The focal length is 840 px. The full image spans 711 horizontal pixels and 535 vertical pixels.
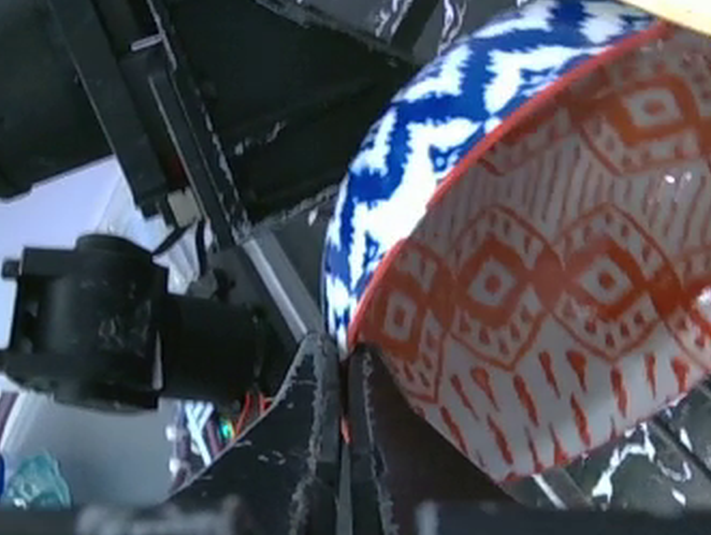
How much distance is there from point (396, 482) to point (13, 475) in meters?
0.704

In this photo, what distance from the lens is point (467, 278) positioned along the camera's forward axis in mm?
179

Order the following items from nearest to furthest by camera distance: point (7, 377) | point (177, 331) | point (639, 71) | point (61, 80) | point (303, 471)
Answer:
point (303, 471), point (639, 71), point (61, 80), point (7, 377), point (177, 331)

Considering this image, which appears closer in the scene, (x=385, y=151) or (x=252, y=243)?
(x=385, y=151)

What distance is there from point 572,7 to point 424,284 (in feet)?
0.199

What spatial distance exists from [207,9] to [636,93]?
103mm

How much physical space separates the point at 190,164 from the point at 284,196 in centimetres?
3.0

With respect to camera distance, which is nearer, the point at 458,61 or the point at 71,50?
the point at 458,61

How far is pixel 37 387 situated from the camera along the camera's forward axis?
1.378 ft

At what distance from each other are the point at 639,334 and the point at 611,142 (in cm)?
4.7

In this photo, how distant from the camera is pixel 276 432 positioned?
3.89 inches

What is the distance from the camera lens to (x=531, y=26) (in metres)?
0.139

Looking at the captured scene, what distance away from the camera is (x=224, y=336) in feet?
1.591

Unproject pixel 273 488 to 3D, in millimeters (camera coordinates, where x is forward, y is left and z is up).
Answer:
(83, 8, -22)

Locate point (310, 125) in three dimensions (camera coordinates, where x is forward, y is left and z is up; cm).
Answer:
(22.3, 1.2, 3.8)

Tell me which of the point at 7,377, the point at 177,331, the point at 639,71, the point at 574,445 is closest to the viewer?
the point at 639,71

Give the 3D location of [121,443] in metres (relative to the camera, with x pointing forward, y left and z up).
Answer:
(0.650, 0.180, -0.135)

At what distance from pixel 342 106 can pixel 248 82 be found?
0.026 metres

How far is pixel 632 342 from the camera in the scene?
0.199m

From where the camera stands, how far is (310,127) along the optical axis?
0.223 m

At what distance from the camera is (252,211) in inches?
8.76

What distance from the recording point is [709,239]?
0.194 meters

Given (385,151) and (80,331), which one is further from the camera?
(80,331)
